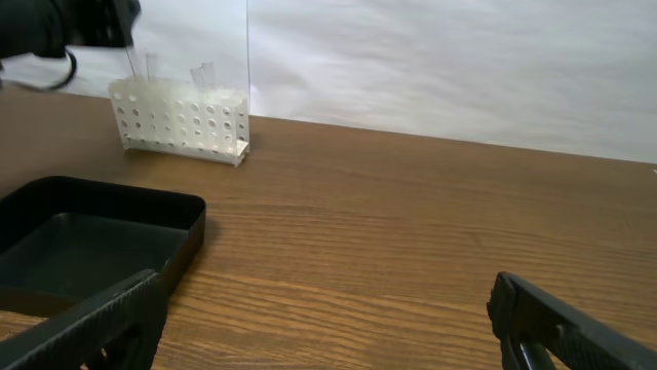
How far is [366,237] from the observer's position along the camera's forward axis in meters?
0.387

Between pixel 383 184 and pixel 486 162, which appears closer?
pixel 383 184

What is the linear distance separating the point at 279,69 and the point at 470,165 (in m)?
0.366

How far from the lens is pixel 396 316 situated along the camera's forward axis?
30.3cm

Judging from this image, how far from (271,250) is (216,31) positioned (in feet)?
1.354

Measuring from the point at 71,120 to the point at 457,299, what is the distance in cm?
64.7

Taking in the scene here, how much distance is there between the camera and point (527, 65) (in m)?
0.554

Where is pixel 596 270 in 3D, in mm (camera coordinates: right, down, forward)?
(304, 93, 375)

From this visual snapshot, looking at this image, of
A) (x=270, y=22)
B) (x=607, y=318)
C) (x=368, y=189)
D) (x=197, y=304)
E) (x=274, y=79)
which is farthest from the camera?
(x=274, y=79)

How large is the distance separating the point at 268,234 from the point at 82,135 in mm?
380

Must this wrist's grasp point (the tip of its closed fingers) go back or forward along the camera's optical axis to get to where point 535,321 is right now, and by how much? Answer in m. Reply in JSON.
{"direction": "back", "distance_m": 0.022}

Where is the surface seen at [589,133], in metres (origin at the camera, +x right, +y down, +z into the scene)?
(0.478, -0.100, 0.607)

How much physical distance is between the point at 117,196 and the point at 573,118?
2.348 ft

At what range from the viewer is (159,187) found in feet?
1.405

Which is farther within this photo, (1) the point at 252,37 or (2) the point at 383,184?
(1) the point at 252,37

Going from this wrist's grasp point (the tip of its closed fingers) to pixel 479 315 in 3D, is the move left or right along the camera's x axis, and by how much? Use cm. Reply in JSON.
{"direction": "right", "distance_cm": 14.3}

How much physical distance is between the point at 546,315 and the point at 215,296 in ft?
0.917

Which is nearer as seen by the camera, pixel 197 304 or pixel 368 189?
pixel 197 304

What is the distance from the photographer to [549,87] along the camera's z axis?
1.872 ft

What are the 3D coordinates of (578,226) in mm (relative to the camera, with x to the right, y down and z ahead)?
(334, 51, 443)

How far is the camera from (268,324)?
11.19 inches

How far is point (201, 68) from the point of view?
599mm

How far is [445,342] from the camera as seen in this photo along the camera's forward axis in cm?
28.6

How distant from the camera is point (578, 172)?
1.875 ft

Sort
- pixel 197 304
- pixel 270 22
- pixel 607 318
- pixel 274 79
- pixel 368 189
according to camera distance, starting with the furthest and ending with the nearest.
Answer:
pixel 274 79
pixel 270 22
pixel 368 189
pixel 607 318
pixel 197 304

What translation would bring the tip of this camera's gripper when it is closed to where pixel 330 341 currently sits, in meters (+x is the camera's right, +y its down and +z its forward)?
(0.002, 0.096, 0.177)

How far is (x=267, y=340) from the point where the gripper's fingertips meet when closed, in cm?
20.2
